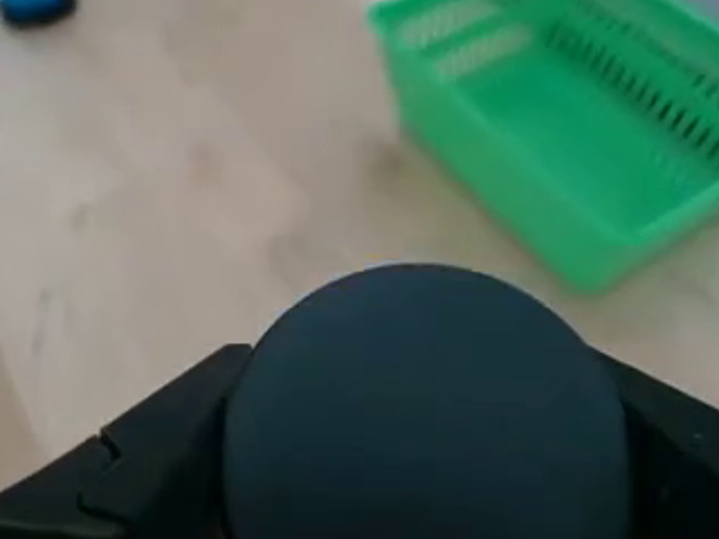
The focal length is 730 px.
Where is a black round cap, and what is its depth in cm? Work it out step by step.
Location: (425, 439)
Endpoints: (223, 457), (625, 457)
Apparent size = 625 - 223 = 402 px
True size ≈ 4.1 cm
Distance from the camera = focal length · true size / apparent size = 730 · 4.1 / 402 = 7.4 cm
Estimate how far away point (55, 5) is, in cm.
40.3
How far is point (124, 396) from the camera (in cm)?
26.9
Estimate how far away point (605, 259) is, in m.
0.250
